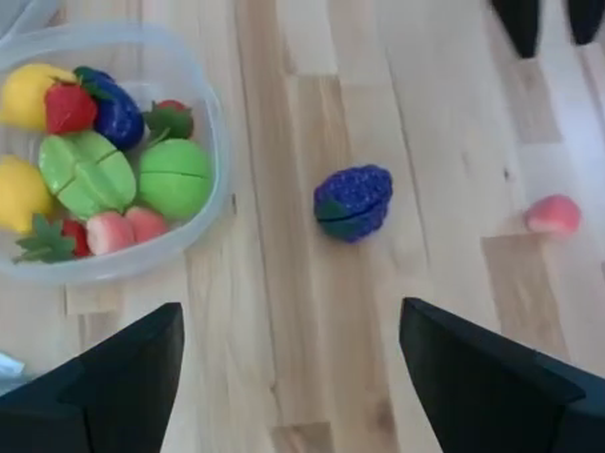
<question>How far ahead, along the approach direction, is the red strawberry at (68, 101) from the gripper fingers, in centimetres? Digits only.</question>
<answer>18</answer>
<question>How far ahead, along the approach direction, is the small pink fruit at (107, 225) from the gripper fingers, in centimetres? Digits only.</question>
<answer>15</answer>
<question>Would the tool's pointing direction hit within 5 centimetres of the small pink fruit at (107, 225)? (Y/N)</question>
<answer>N.</answer>
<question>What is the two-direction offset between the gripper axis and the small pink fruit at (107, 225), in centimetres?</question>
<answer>left 10, down 2</answer>
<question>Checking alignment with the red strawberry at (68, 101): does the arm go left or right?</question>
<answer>left</answer>
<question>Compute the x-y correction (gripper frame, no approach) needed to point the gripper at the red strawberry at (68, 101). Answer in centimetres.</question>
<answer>left 12, up 5</answer>
